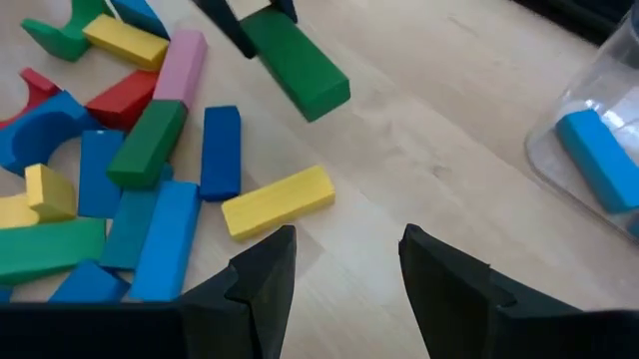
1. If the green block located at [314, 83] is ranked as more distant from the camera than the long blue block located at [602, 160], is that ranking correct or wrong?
wrong
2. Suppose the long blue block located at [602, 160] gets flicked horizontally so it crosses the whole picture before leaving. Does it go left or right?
left
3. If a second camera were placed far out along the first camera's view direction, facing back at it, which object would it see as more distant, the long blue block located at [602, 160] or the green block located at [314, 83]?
the green block
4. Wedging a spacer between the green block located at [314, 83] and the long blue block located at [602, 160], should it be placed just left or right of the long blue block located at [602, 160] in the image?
left
